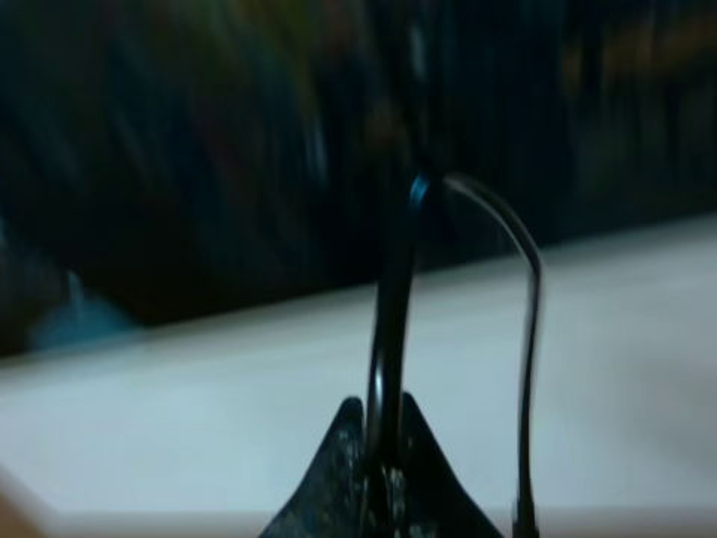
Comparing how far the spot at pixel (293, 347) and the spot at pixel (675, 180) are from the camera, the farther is the spot at pixel (675, 180).
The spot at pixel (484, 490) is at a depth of 62.2 cm.
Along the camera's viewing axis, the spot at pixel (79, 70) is 102.3 cm out.
